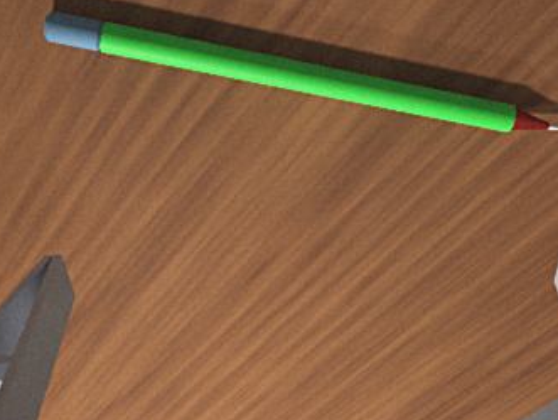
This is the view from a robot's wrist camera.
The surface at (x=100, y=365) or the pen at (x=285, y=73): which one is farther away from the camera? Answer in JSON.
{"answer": "surface at (x=100, y=365)"}
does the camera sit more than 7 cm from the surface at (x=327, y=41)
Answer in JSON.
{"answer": true}
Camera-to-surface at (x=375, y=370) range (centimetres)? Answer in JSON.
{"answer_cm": 26.8}
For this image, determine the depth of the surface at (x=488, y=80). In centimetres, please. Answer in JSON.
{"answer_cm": 19.0}
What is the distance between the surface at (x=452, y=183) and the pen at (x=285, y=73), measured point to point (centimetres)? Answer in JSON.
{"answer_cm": 6.4}
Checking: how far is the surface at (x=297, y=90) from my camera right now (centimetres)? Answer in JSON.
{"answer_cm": 18.6}
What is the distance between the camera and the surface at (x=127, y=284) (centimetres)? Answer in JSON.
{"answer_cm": 24.2}
